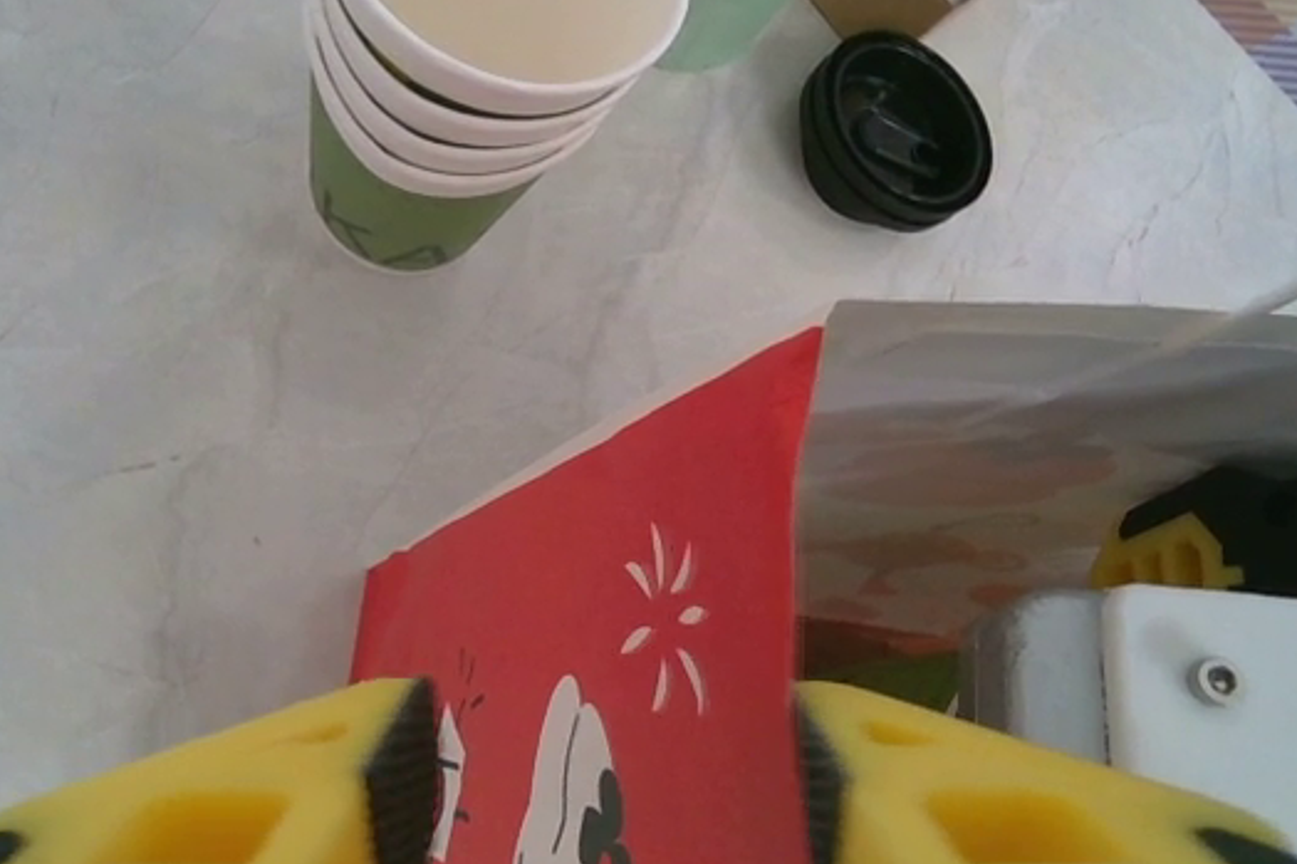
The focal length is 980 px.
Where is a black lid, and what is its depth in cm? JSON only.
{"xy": [894, 132], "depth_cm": 43.7}
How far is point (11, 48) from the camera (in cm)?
32.6
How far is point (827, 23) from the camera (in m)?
0.47
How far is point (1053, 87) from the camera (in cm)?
51.6
